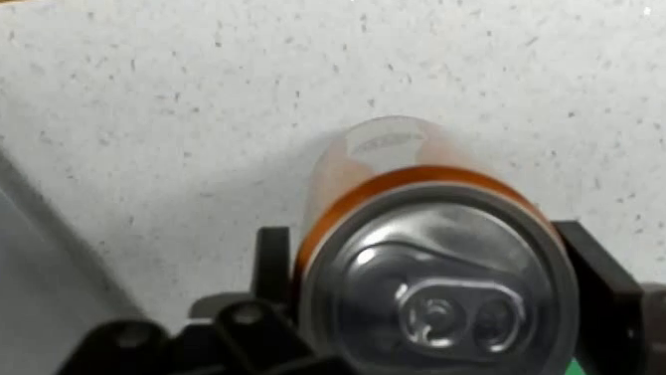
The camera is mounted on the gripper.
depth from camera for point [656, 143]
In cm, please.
24.8 cm
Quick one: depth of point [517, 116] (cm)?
25.0 cm
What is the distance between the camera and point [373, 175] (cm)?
15.3 cm
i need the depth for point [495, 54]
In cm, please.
24.5 cm
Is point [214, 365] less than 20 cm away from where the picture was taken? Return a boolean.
true
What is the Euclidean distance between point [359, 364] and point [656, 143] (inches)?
5.9 in
